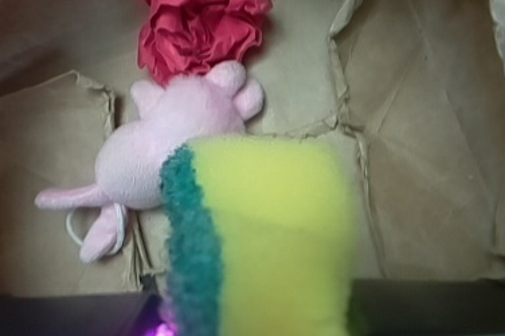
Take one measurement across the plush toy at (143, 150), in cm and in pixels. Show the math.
Real size ~ 8.9 cm
Opposite edges: (84, 206), (238, 62)
Size in pixels = sqrt((238 - 84)**2 + (206 - 62)**2) = 211 px
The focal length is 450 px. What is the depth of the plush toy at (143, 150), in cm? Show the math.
Depth = focal length * real size / size in pixels = 450 * 8.9 / 211 = 19.0 cm
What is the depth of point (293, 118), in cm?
20.4
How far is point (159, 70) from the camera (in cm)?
19.6
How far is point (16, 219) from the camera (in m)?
0.215
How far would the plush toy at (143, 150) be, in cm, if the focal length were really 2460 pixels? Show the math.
Depth = focal length * real size / size in pixels = 2460 * 8.9 / 211 = 103.8 cm
